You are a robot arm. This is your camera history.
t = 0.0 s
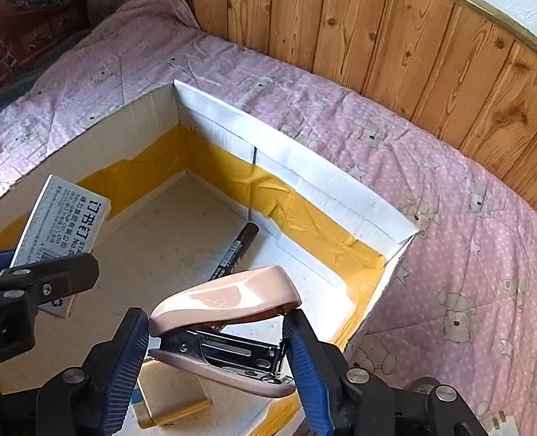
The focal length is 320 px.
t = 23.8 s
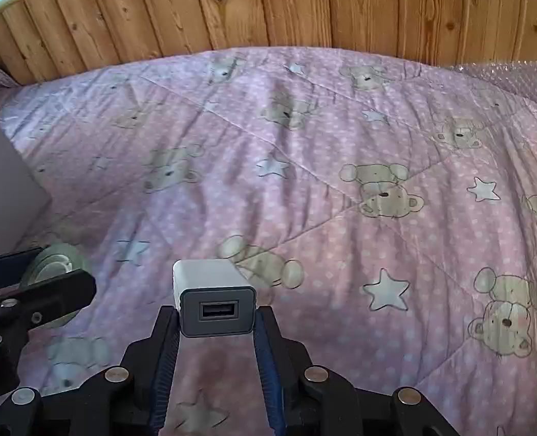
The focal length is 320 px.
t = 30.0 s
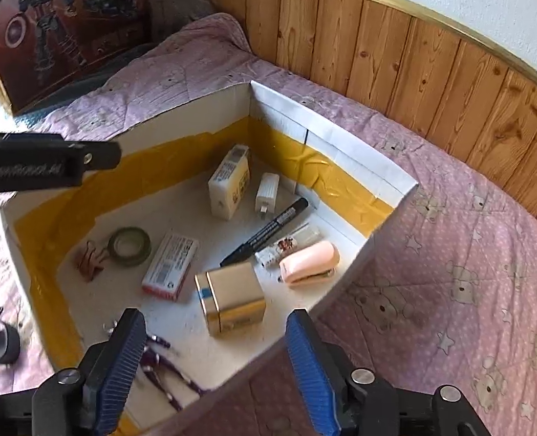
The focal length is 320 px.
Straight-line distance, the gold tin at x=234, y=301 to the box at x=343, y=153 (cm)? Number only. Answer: 17.9
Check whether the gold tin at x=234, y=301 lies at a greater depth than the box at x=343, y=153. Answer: No.
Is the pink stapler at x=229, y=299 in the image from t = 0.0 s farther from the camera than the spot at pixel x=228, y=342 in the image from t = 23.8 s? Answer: No.
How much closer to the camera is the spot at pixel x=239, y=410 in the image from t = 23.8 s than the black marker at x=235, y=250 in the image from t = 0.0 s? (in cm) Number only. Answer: 14.0
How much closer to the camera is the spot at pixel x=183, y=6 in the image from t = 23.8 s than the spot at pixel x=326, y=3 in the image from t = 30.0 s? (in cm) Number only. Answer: 11.2
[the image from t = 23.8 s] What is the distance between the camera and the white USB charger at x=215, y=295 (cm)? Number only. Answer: 11.0
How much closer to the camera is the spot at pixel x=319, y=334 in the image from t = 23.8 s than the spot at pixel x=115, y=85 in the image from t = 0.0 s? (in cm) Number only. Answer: 26.6
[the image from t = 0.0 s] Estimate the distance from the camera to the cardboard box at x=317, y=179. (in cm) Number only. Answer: 20.9
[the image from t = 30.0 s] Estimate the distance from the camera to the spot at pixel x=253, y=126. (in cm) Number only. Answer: 38.0
